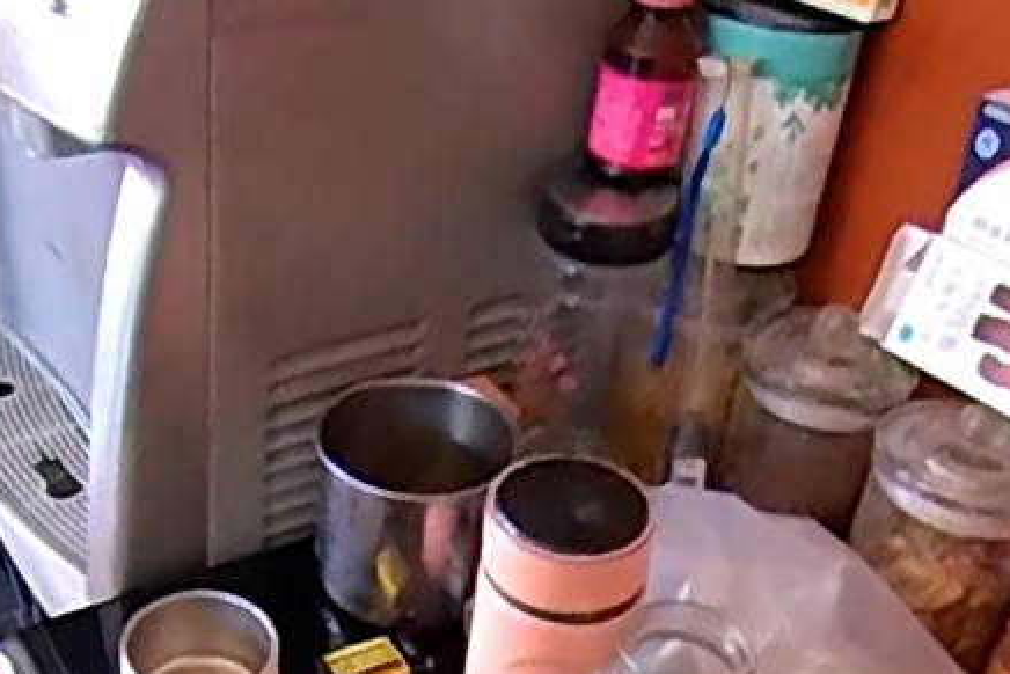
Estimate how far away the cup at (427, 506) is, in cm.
70.2
